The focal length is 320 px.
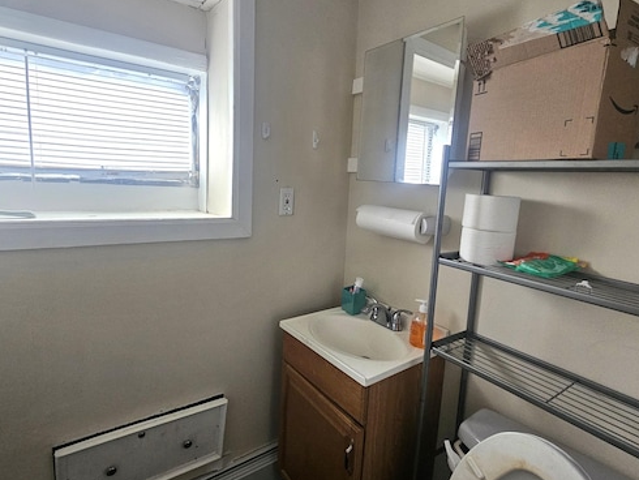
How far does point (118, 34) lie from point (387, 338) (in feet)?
5.07

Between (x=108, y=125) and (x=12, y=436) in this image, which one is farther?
(x=108, y=125)

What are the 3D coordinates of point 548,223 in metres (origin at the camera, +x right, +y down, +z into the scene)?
(0.66, -0.05, 1.01)

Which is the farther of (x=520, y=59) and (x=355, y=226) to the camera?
(x=355, y=226)

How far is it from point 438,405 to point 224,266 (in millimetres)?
977

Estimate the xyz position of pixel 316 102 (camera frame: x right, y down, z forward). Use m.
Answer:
(-0.02, -0.62, 1.42)

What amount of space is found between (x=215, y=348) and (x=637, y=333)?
1.30 meters

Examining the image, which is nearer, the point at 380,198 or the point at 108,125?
the point at 108,125

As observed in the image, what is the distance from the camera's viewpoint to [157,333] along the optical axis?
45.4 inches

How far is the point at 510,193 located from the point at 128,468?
161cm

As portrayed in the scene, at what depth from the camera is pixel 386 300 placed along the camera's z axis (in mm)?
1513

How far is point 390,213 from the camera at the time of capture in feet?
4.33

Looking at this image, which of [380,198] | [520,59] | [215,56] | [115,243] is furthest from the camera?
[380,198]

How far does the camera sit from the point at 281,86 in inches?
51.0

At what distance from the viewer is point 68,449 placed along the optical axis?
1.02m

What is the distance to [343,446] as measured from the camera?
1.13 m

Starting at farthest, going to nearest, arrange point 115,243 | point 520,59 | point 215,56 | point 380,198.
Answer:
point 380,198 → point 215,56 → point 115,243 → point 520,59

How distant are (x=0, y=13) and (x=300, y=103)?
40.3 inches

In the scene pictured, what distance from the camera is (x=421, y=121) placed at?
127 cm

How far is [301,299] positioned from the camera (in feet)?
5.06

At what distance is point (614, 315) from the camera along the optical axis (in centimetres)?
92

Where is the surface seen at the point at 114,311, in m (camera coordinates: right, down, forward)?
(-0.71, 0.24, 1.06)

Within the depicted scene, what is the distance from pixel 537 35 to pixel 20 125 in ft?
5.06
